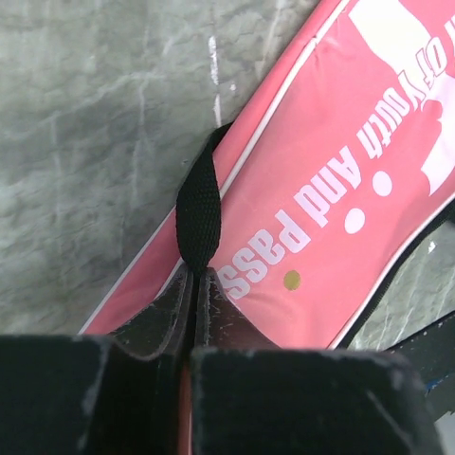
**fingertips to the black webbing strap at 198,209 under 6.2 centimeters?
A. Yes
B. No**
A.

